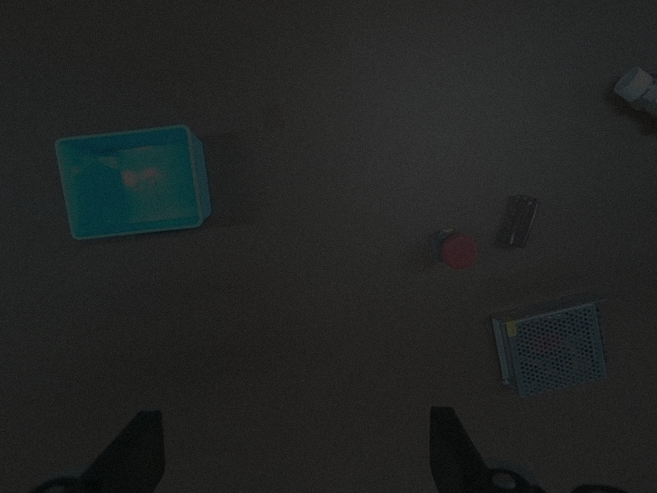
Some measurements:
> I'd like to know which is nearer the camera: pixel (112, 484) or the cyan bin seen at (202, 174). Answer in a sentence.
Of pixel (112, 484) and the cyan bin seen at (202, 174), nearest the camera position is pixel (112, 484).
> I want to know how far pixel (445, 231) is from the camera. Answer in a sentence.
In this image, the depth of pixel (445, 231) is roughly 54.4 cm.
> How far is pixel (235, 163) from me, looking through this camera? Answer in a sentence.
From where the picture was taken, pixel (235, 163) is about 54.2 cm away.
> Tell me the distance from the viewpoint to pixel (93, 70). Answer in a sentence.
The distance between the lens and pixel (93, 70) is 52.7 cm.
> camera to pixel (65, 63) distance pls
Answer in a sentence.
From where the picture was taken, pixel (65, 63) is about 52.6 cm away.
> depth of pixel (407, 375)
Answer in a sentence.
Pixel (407, 375) lies at roughly 57.8 cm from the camera.
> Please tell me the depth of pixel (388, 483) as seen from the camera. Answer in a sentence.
The depth of pixel (388, 483) is 59.7 cm.
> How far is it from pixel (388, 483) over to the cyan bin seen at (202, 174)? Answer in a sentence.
Taking depth into account, pixel (388, 483) and the cyan bin seen at (202, 174) are 46.4 cm apart.
